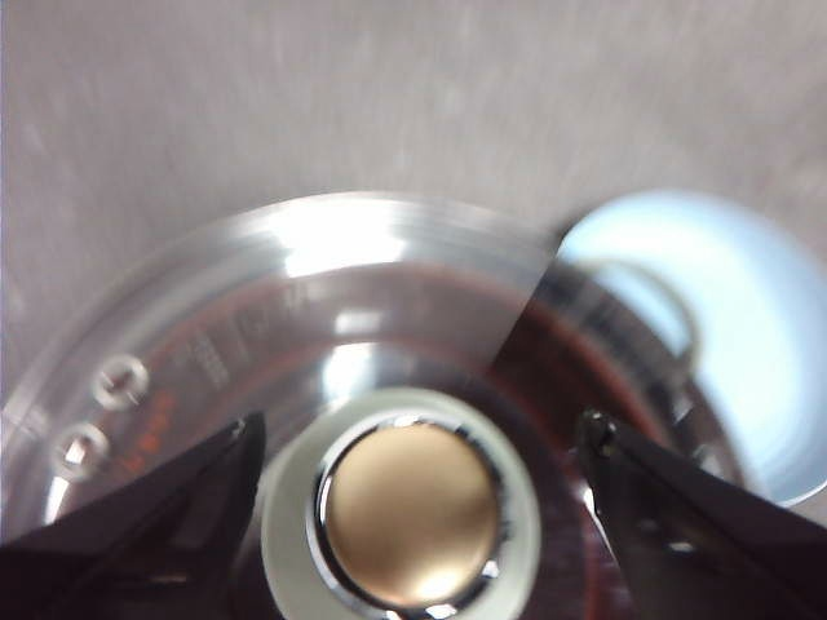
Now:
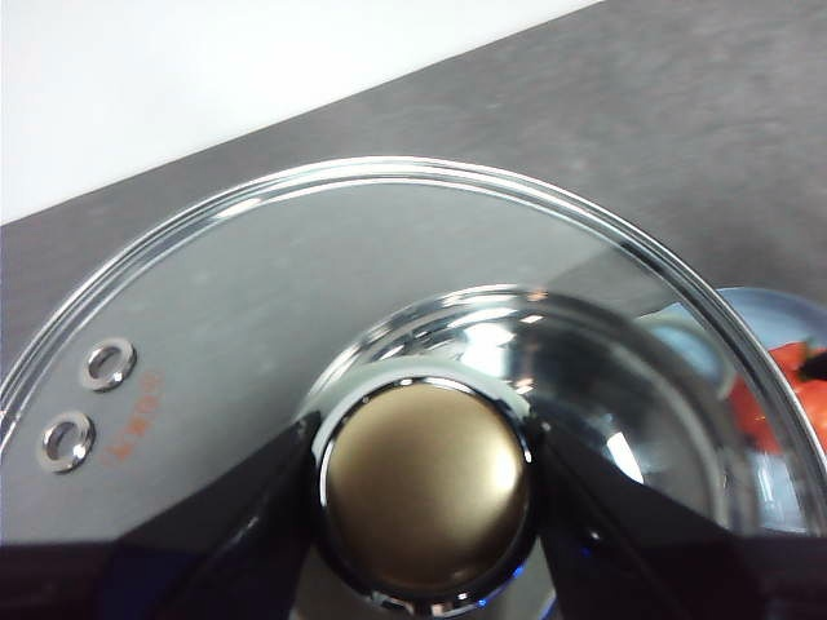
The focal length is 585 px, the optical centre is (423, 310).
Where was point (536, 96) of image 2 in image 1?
out of view
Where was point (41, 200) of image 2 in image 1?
out of view
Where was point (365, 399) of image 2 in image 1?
moved
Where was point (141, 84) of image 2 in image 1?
out of view
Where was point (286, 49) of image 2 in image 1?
out of view
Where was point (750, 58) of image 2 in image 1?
out of view
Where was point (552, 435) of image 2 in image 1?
on the gripper
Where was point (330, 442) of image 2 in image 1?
moved
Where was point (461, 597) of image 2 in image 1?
moved
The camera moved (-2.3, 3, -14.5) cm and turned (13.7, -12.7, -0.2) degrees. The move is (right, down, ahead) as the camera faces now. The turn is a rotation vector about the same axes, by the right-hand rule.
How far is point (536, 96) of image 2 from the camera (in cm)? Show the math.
Match in image 1: out of view, so can't triangulate
Depth by eye ~ 74.6 cm
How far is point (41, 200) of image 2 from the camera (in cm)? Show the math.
Match in image 1: out of view, so can't triangulate
Depth by eye ~ 66.9 cm
